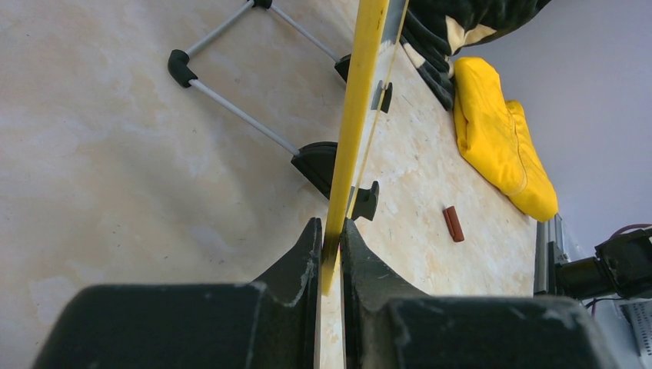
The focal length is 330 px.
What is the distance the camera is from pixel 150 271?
15.2 cm

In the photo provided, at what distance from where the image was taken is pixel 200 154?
0.196 meters

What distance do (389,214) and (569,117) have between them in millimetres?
668

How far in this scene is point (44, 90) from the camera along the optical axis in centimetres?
15.4

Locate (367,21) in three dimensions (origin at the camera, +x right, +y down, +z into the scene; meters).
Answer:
(0.008, -0.038, 0.078)

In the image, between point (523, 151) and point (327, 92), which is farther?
point (523, 151)

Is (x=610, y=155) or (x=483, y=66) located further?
(x=610, y=155)

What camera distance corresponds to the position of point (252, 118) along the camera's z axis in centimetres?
23.1

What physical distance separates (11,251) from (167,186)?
6.6 cm

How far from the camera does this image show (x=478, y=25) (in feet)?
1.910

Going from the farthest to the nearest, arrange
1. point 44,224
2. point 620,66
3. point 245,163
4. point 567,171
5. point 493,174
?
point 567,171
point 620,66
point 493,174
point 245,163
point 44,224

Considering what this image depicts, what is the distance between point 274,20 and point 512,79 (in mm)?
655

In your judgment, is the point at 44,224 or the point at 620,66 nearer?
the point at 44,224

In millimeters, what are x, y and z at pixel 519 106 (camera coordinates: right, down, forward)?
(400, -167, 703)

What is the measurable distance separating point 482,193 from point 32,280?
20.25 inches

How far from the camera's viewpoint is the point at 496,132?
55.1 centimetres

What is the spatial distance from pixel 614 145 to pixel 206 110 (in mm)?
864

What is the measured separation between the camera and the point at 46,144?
14.5 cm

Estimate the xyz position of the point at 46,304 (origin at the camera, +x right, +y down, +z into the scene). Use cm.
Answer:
(-10.7, 4.5, 12.4)

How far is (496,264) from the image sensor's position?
0.427 metres

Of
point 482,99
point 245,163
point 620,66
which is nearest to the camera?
point 245,163

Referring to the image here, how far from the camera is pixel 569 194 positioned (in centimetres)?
79.5

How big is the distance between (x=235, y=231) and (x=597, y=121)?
84.0 cm
